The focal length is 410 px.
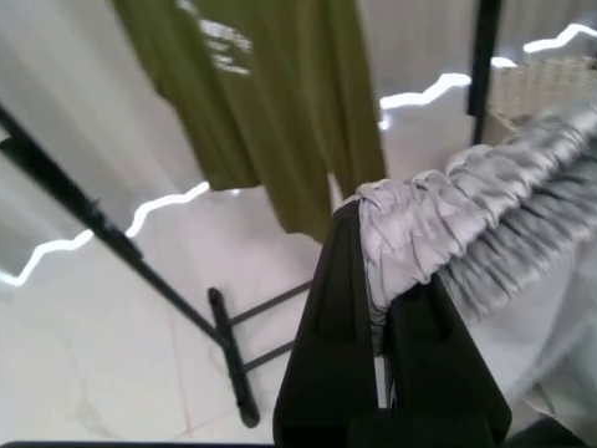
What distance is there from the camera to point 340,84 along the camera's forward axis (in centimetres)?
46.7

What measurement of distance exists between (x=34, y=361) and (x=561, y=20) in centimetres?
223.2

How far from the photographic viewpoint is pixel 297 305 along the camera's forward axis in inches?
44.27

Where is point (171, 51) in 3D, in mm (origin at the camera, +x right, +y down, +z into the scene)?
(-184, -251, 607)

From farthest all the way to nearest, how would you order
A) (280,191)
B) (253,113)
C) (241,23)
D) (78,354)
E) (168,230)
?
(168,230), (78,354), (280,191), (253,113), (241,23)

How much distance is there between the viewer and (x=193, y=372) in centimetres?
108.4

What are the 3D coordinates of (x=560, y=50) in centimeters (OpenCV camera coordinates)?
(109.0, -72.4, 159.6)

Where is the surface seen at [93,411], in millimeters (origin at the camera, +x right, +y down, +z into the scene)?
(-524, 484, 1083)

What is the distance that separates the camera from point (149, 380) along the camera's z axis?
110.0cm

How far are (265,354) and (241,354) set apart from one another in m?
0.065

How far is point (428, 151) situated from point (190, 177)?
848 millimetres

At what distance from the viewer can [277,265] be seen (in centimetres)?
123.0

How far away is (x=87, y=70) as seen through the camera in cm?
114.0

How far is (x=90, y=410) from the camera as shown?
3.572ft

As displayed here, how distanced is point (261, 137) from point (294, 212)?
169 millimetres

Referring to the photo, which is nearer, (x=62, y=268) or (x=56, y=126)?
(x=56, y=126)

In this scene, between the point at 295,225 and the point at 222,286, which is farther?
the point at 222,286

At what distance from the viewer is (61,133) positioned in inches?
48.30

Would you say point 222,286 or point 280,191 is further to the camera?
point 222,286

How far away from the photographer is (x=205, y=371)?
3.527ft

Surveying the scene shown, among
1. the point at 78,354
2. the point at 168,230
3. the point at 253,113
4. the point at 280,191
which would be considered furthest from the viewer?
the point at 168,230

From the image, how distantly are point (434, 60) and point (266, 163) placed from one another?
3.626 ft

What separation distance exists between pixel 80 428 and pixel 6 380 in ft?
1.043
